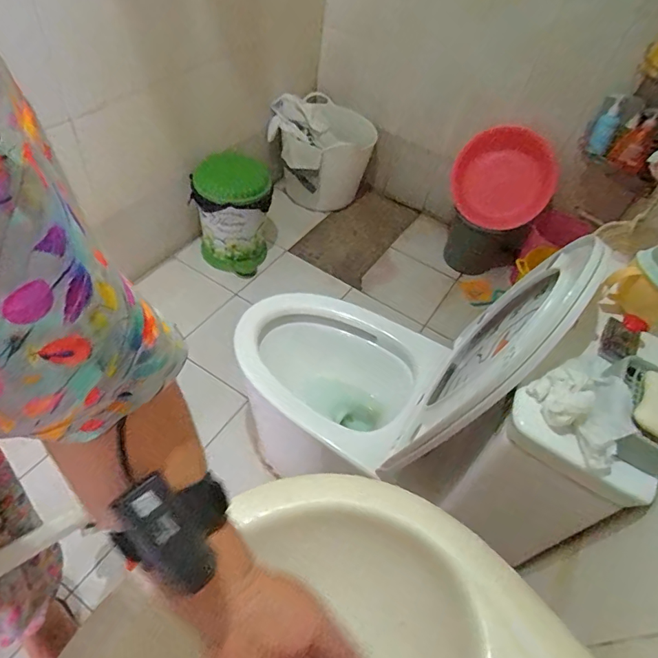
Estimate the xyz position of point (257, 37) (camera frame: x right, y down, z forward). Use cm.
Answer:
(-24.7, -101.1, 159.9)

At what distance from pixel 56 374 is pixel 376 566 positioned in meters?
0.35

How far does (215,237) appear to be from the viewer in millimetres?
1577

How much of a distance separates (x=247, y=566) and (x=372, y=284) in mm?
1617

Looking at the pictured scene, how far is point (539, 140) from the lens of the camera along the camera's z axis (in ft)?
5.07

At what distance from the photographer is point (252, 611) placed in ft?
1.05

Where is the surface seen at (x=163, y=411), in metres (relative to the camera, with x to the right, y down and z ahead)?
(-0.117, 0.059, 0.326)

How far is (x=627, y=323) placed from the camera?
66.1 centimetres

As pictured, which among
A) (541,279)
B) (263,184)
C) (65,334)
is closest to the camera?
(65,334)

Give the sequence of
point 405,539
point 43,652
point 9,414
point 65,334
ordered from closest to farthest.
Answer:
point 65,334
point 9,414
point 405,539
point 43,652

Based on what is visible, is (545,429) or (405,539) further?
(545,429)

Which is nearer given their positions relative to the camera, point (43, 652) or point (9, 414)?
point (9, 414)

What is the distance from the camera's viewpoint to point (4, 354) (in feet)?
0.69

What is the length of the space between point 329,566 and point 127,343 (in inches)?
12.92

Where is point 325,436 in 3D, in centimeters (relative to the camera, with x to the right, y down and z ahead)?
(-0.6, 20.6, 88.9)

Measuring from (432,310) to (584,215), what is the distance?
65.9cm

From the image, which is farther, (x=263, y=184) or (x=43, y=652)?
(x=263, y=184)

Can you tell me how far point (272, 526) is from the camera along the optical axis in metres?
0.46

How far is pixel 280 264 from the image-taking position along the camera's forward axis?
5.682 feet

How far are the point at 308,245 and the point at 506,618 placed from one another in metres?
1.55

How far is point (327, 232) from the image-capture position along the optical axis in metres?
1.90

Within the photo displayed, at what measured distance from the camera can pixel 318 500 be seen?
1.553 feet

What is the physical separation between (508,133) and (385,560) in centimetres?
152.2
